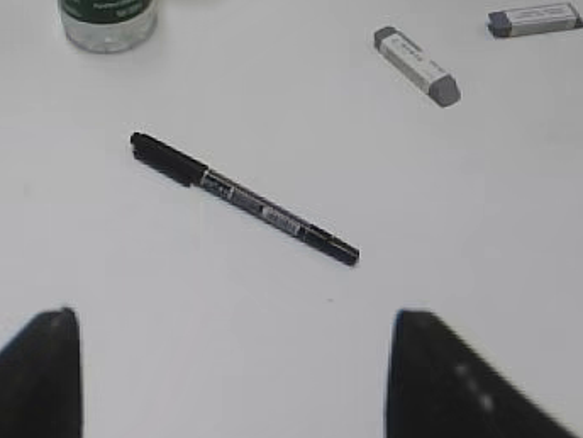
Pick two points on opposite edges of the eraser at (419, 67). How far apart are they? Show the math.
True size ~ 6.6 cm
Opposite edges: (379, 31), (457, 101)
Size in pixels = sqrt((457 - 379)**2 + (101 - 31)**2) = 105 px
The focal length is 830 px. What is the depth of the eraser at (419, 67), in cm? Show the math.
Depth = focal length * true size / size in pixels = 830 * 6.6 / 105 = 52.2 cm
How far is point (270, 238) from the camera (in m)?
0.43
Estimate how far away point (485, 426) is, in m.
0.09
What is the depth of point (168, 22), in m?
0.54
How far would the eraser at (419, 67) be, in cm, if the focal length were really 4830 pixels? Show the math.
Depth = focal length * true size / size in pixels = 4830 * 6.6 / 105 = 303.6 cm
